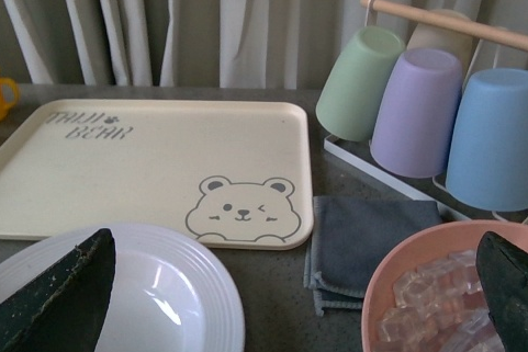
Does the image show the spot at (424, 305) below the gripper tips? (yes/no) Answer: Yes
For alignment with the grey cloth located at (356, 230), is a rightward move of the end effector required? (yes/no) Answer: Yes
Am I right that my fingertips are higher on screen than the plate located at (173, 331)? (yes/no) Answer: Yes
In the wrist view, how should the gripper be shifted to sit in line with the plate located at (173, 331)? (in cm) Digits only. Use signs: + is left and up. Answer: +7.4, -21.7
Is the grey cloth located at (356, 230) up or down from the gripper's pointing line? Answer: down
